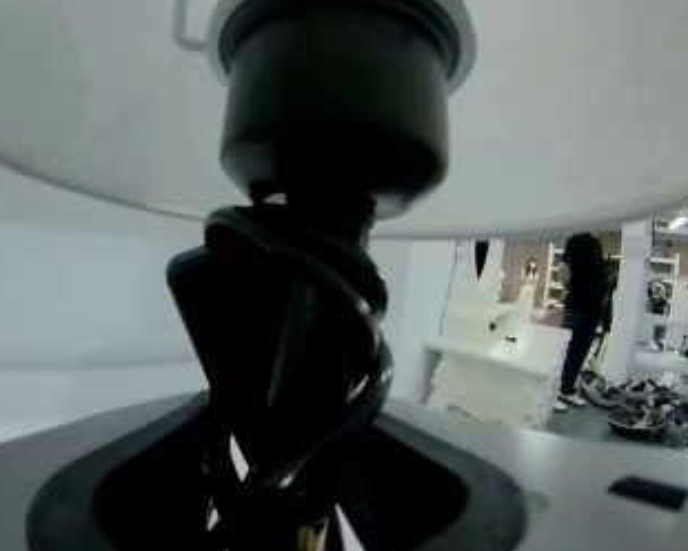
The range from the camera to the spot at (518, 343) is 1451 millimetres.
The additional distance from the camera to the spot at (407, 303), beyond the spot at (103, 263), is 750 millimetres.
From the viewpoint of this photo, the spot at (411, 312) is 1209 millimetres away.
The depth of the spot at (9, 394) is 321 millimetres.
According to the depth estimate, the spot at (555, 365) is 1198 millimetres from the camera.
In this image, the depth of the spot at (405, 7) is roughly 78 millimetres.
